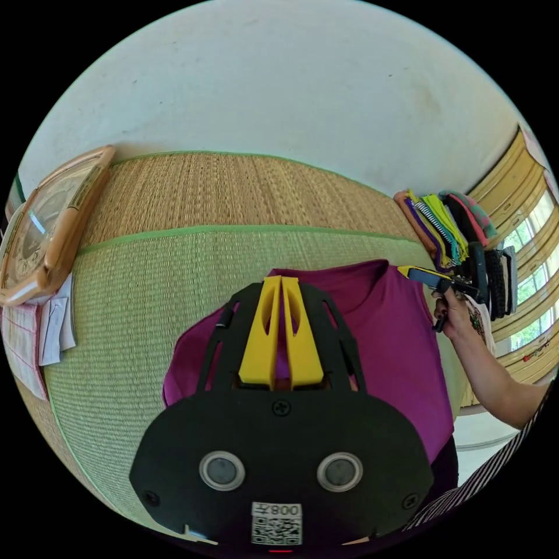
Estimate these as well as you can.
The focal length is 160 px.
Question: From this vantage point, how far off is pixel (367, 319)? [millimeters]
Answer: approx. 295 mm

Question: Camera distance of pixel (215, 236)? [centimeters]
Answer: approx. 25.4 cm

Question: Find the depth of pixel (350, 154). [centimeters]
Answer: approx. 45.9 cm

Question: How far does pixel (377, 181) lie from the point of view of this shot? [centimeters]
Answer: approx. 60.7 cm

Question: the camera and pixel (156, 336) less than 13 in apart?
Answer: yes

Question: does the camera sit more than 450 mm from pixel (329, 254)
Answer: no

